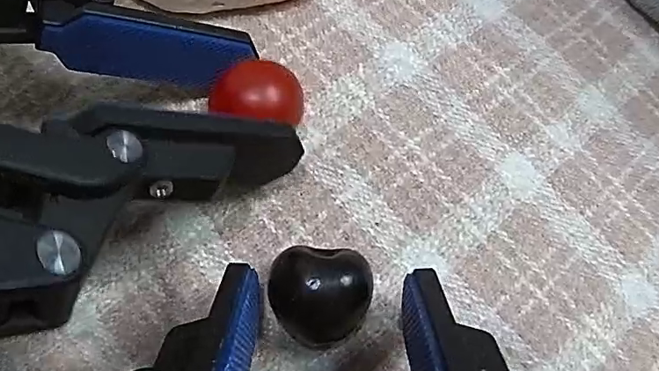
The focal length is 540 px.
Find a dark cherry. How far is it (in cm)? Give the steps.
Pixel: (318, 307)
Edge pixels: (268, 294), (371, 301)
Size in the image = √((371 − 268)² + (301 − 294)²) = 103 px
Actual size ≈ 2.3 cm
Distance = focal length × actual size ÷ size in the image = 540 × 2.3 ÷ 103 = 12.1 cm
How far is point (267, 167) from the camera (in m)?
0.13
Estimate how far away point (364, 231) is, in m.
0.14
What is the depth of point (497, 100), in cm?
15.5
